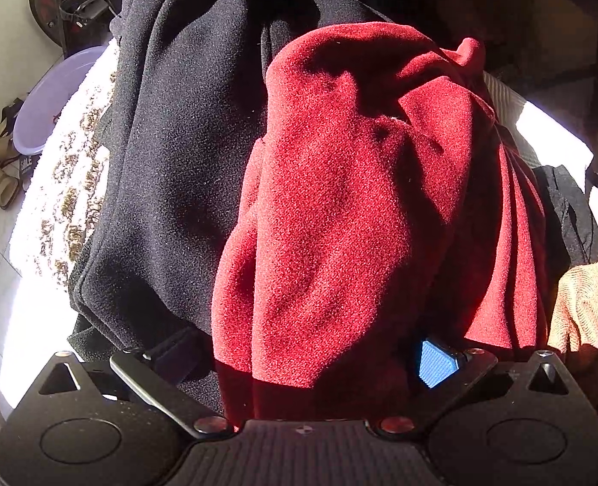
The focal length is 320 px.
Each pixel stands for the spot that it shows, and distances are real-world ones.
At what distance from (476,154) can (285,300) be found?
130 mm

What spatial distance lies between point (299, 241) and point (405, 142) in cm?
6.4

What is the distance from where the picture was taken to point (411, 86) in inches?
6.37

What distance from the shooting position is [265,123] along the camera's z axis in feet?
0.462

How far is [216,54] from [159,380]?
14.2 cm

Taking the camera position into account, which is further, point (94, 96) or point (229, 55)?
point (94, 96)

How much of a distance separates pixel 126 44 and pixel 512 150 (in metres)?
0.270

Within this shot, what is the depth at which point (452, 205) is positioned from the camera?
0.125 m

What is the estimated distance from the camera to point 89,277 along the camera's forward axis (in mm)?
125

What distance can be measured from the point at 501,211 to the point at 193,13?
20.5 cm

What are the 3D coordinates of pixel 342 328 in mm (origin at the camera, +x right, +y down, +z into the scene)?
(14, 28, 102)

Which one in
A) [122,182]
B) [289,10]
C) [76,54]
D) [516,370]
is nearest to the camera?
[516,370]

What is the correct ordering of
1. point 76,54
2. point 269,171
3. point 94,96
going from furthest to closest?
1. point 76,54
2. point 94,96
3. point 269,171

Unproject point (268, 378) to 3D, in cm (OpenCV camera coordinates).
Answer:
(-1.0, 4.5, 9.9)

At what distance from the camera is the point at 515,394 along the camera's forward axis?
2.34 inches

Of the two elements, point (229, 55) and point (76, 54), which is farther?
point (76, 54)

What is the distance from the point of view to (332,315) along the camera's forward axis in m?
0.102

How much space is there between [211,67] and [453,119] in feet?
0.420

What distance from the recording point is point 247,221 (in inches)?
4.59

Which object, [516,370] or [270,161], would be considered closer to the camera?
[516,370]

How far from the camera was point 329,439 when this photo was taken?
0.180ft

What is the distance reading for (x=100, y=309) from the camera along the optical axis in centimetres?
12.2

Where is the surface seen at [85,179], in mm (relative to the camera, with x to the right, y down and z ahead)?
(-139, -43, 171)
